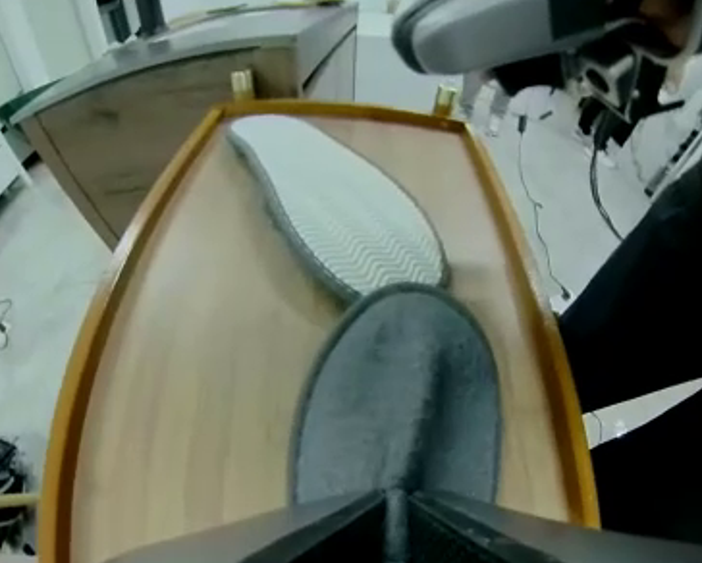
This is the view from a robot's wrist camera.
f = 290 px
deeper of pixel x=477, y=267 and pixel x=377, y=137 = Pixel x=377, y=137
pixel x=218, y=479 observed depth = 0.116 metres
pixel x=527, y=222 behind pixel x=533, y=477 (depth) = 1.236 metres
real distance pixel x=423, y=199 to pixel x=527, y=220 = 1.410 metres
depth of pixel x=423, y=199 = 0.253 metres
